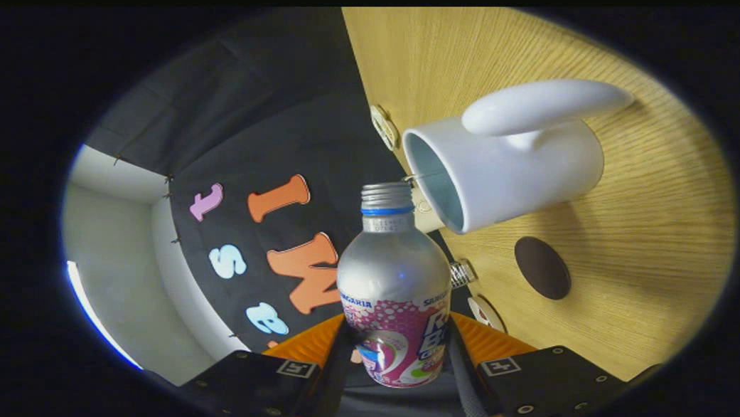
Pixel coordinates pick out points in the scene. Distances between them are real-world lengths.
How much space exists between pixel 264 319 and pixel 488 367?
0.993 metres

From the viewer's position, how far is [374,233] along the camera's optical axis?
4.34 inches

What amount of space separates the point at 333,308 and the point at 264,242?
14.95 inches

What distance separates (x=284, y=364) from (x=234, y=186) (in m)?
0.850

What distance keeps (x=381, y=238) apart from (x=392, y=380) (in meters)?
0.104

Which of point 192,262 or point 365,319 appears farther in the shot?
point 192,262

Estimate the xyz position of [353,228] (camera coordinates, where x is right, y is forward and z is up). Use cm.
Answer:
(-5.5, 77.0, -7.6)

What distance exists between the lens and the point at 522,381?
43mm

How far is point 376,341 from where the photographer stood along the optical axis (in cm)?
10.2

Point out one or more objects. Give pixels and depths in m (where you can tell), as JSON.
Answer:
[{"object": "bottle", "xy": [394, 282], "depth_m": 0.095}, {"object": "wooden table", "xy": [642, 239]}, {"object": "black cloth wall", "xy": [251, 146]}, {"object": "dark round coaster", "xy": [542, 267]}, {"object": "white cup", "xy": [507, 171]}]

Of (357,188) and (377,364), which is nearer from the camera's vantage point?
(377,364)

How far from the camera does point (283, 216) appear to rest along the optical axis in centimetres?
76.8

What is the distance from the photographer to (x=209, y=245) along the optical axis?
2.570 ft

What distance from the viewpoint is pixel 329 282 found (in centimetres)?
78.0

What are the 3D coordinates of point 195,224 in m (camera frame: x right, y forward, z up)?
(-0.742, 0.777, -0.048)

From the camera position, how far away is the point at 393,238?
0.106 meters

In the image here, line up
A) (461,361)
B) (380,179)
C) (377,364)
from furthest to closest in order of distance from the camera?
(380,179)
(377,364)
(461,361)

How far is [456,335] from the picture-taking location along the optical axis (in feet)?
0.329
